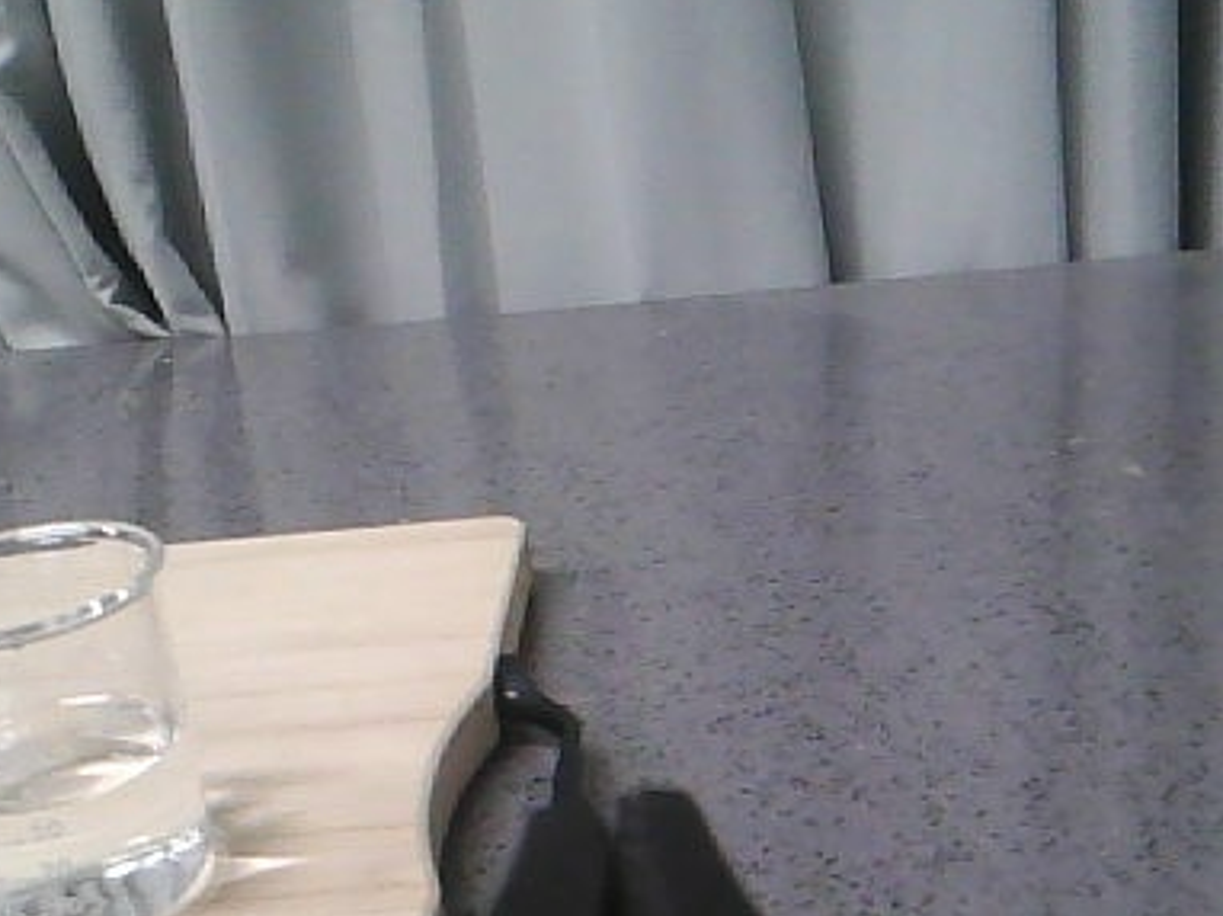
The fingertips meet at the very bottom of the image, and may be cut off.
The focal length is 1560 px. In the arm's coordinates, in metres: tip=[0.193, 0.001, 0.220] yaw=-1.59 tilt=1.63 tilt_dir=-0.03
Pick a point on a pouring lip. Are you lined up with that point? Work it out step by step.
Pouring lip: pixel (72, 533)
Spot straight below the gripper: below the image
Offset right in the image ≈ -0.102 m
Offset up in the image ≈ 0.167 m
Image right, in the arm's axes = (cos(yaw), sin(yaw)) = (cos(-1.59), sin(-1.59)) = (-0.019, -1.000)
Image up, in the arm's axes = (-sin(yaw), cos(yaw)) = (1.000, -0.019)
Move = offset right × image right + offset up × image up = -0.102 × (-0.019, -1.000) + 0.167 × (1.000, -0.019) = (0.169, 0.099) m
Goal = tip + move = (0.193, 0.001) + (0.169, 0.099) = (0.362, 0.100) m
Distance to move = √(0.169² + 0.099²) = 0.196 m
Lined up (within 0.02 m)? 0.196 ≥ 0.02, so no
